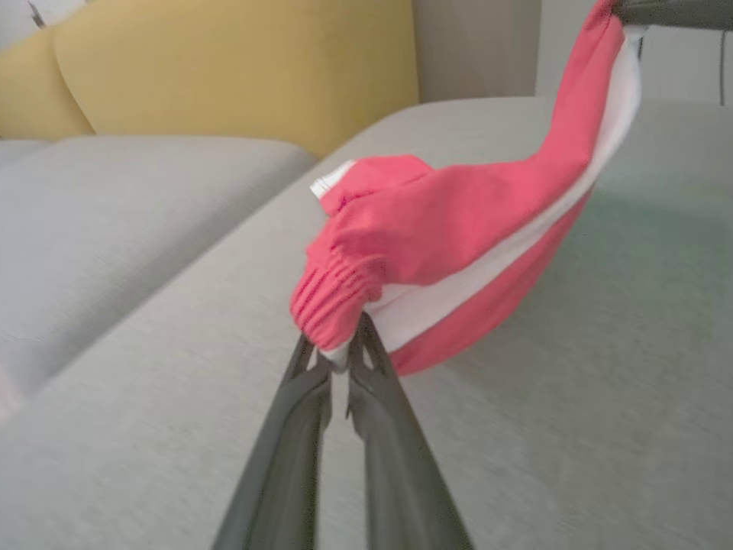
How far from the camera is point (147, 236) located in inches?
19.40

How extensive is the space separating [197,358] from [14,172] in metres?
1.084

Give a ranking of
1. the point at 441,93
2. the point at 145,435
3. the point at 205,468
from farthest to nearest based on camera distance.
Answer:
the point at 441,93 → the point at 145,435 → the point at 205,468

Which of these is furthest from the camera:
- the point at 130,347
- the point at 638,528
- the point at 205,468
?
the point at 130,347

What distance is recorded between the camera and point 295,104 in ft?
2.303

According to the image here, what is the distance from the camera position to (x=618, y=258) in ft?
0.862

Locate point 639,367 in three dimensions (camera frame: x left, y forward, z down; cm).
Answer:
(-14.3, 20.1, 4.9)

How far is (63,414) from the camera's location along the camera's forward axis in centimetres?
23.5

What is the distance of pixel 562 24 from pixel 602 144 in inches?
38.03

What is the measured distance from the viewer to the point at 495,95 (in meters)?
0.831

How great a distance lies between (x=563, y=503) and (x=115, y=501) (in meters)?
0.216

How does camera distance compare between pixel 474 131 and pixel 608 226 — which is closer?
pixel 608 226

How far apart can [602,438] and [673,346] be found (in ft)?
0.255

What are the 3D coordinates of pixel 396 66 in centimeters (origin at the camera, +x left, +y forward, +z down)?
(-5.8, 75.7, -41.3)

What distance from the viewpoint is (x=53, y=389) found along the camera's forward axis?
25.9cm

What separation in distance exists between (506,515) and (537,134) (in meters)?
0.399

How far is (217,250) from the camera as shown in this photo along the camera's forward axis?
367 millimetres

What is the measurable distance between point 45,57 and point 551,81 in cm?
153.0

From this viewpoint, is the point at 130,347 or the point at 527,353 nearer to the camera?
the point at 527,353

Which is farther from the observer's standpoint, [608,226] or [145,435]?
[608,226]

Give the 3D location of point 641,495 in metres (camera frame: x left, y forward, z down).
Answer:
(-0.117, 0.157, 0.093)

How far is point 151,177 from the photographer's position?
0.611 metres

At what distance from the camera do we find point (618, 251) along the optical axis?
267mm
